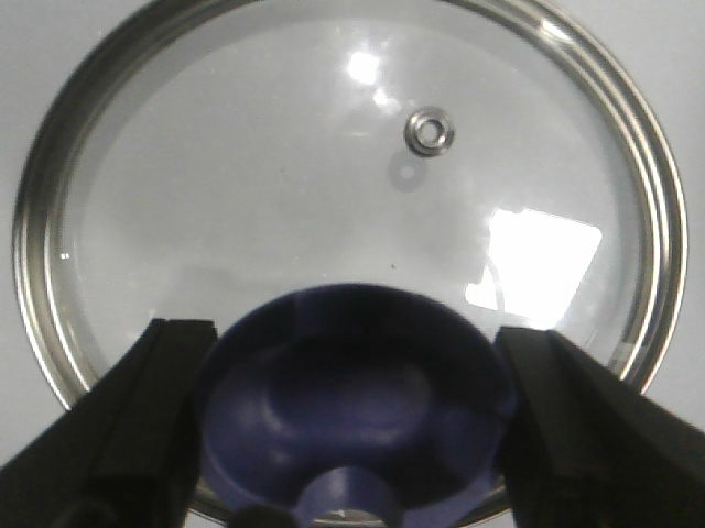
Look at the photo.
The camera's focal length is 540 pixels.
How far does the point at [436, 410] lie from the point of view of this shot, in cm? 10.2 cm.
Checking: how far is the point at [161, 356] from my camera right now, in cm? 10.3 cm.
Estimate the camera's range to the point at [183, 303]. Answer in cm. 15.3 cm.
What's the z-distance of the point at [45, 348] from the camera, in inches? 5.8 in.
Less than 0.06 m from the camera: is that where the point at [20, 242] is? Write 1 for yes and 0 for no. 0
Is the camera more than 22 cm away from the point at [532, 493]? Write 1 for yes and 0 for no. 0
